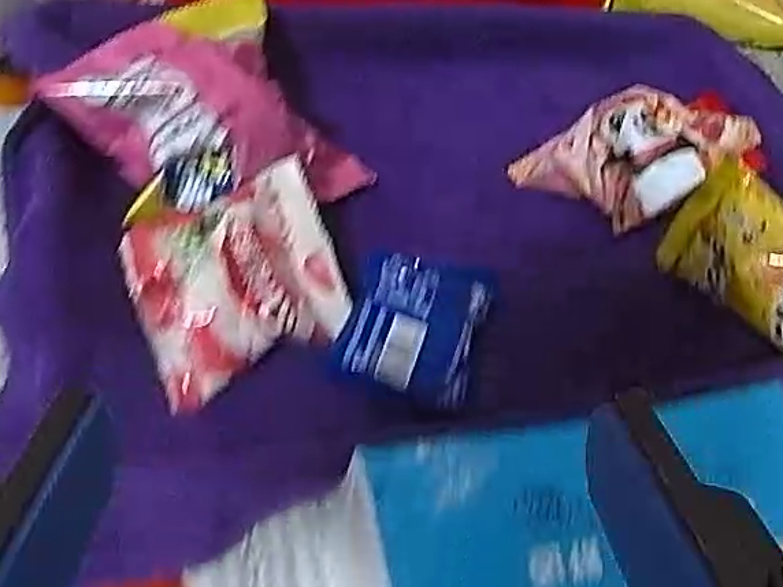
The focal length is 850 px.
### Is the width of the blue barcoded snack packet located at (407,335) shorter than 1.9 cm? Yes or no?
No

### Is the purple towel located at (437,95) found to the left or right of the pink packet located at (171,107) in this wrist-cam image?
right

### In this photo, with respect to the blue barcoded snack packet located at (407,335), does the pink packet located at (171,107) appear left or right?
left

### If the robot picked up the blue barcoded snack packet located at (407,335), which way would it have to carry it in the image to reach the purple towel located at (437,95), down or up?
up

